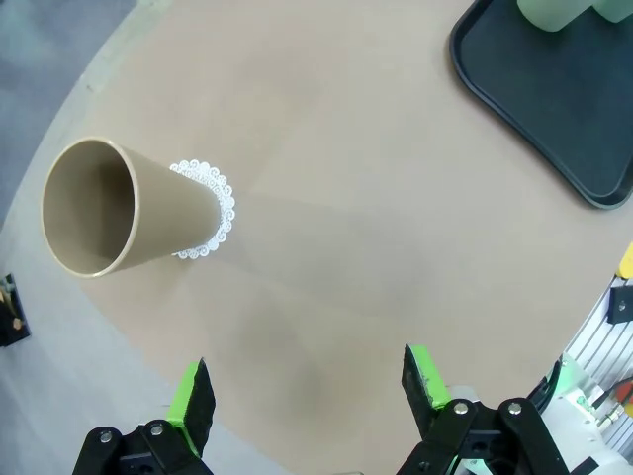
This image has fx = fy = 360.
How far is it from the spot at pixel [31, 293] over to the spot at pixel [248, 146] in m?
about 1.689 m
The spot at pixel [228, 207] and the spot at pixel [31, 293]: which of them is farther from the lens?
the spot at pixel [31, 293]
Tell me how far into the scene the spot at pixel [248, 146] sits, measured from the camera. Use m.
about 0.333 m
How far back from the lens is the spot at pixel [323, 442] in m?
about 0.338 m
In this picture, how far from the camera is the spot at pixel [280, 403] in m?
about 0.341 m
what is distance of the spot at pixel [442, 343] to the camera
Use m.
about 0.323 m
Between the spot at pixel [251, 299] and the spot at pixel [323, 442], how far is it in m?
about 0.171 m
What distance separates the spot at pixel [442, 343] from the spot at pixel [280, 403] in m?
about 0.172 m
